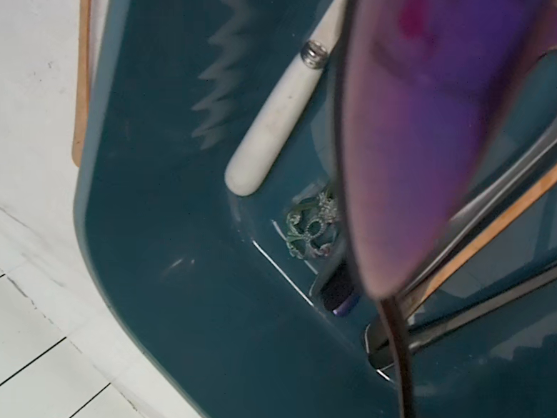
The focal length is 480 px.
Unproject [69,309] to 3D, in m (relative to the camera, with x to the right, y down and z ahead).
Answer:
(-0.150, 0.070, 0.433)

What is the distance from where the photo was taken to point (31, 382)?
1.580ft

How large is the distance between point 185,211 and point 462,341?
0.11 metres

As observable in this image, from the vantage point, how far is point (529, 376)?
0.507 feet

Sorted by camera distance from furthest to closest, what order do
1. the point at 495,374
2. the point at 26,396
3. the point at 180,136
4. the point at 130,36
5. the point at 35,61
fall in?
the point at 26,396 > the point at 35,61 > the point at 495,374 > the point at 180,136 > the point at 130,36

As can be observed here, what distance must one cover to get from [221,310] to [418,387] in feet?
0.27

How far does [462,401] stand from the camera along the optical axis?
0.18 meters

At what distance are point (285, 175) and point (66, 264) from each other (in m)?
0.26

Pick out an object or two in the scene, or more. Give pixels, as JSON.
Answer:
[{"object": "purple spoon", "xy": [445, 33]}]

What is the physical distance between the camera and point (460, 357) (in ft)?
0.59

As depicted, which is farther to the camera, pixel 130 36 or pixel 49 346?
pixel 49 346

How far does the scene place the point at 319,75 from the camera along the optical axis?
15.0 centimetres

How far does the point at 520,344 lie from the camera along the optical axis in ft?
0.53

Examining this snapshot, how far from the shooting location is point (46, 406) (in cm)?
47.7

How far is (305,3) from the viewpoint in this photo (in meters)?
0.13

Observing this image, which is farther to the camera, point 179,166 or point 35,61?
point 35,61

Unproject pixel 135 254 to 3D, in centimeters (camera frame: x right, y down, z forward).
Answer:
(-4.2, 1.3, 17.1)

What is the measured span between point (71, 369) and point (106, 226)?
375 mm
